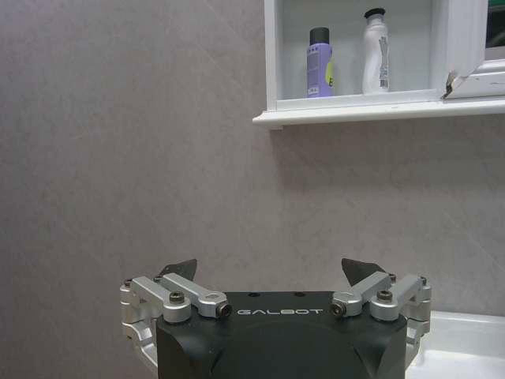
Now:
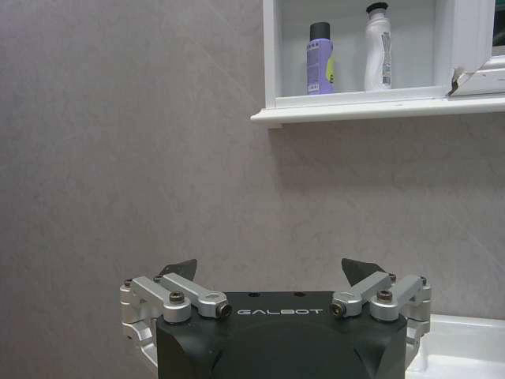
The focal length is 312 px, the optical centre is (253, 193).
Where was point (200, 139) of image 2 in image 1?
[203, 140]
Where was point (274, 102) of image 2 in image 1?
[276, 104]
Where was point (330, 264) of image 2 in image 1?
[330, 264]
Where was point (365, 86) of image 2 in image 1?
[363, 89]
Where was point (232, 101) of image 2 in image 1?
[234, 103]
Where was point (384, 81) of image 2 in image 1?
[382, 84]
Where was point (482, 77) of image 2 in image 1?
[475, 81]
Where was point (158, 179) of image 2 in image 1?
[163, 179]
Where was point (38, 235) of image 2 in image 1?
[45, 234]
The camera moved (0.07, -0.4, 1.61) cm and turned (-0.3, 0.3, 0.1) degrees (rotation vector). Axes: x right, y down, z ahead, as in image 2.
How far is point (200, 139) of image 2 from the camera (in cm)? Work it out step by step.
Same point in image 1: (203, 140)
Lens distortion: small
Without the rotation = (203, 140) rotated by (0.3, -0.3, -0.1) degrees = (201, 138)
Parallax in x = 201 - 200 = 1 px, too small to triangulate
Estimated depth ≈ 59.0 cm
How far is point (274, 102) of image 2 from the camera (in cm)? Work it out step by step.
Same point in image 1: (276, 104)
Lens distortion: small
Without the rotation = (276, 104) rotated by (0.3, -0.3, -0.1) degrees = (274, 102)
Parallax in x = 274 - 274 = 0 px, too small to triangulate
Estimated depth ≈ 46.5 cm
